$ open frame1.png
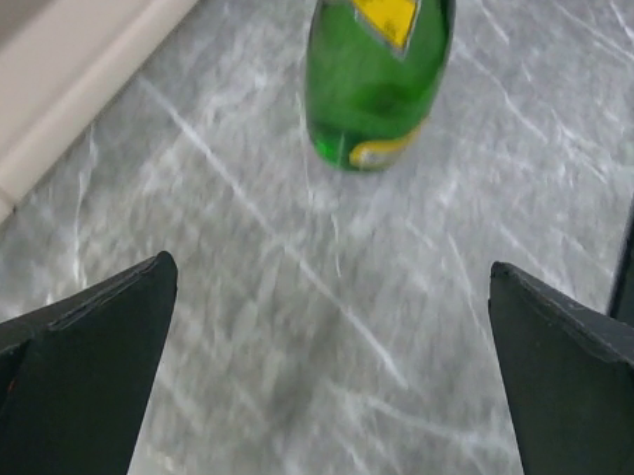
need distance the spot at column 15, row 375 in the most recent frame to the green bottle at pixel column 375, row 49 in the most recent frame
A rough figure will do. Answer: 184 mm
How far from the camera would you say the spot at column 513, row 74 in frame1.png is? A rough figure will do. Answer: 444 mm
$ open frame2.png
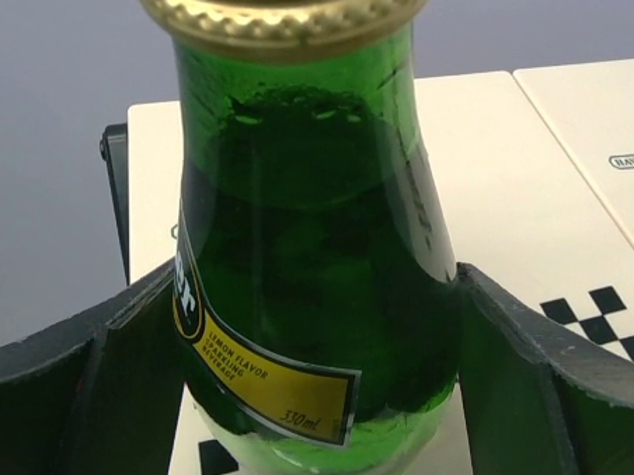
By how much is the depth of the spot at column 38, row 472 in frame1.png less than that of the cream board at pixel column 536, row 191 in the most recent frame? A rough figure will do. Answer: 182 mm
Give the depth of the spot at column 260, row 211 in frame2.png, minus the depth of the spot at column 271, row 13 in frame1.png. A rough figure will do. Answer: -353 mm
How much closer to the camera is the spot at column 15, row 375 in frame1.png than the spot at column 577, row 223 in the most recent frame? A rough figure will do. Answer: 178 mm
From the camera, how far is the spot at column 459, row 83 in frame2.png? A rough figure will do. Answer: 325 mm
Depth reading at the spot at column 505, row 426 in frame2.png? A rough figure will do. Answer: 98 mm
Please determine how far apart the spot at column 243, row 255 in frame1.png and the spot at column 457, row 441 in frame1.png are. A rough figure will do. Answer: 171 mm
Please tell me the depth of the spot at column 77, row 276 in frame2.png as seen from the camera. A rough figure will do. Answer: 581 mm
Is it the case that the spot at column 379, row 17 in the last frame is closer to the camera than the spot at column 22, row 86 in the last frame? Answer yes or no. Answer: yes
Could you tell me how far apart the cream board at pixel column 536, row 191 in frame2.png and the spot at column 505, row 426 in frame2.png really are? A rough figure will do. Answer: 201 mm
